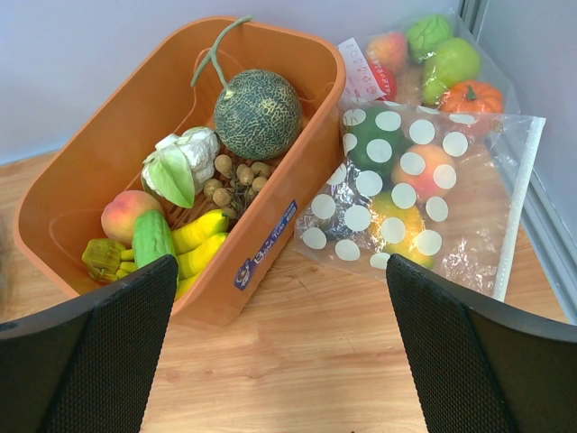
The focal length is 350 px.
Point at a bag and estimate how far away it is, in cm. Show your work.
Location: (427, 188)
Edge pixels: (331, 176), (521, 209)
Apparent size = sqrt((521 - 331)**2 + (209 - 176)**2) = 193 px
True size ~ 23.0 cm
Depth = focal length * true size / apparent size = 350 * 23.0 / 193 = 41.7 cm
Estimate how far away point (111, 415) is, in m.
0.093
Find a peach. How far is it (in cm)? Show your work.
Location: (425, 167)
Edge pixels: (403, 155), (450, 189)
Apparent size = sqrt((450 - 403)**2 + (189 - 155)**2) = 58 px
True size ~ 6.7 cm
Depth = focal length * true size / apparent size = 350 * 6.7 / 58 = 40.4 cm
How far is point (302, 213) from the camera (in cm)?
41.7
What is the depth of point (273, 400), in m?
0.399
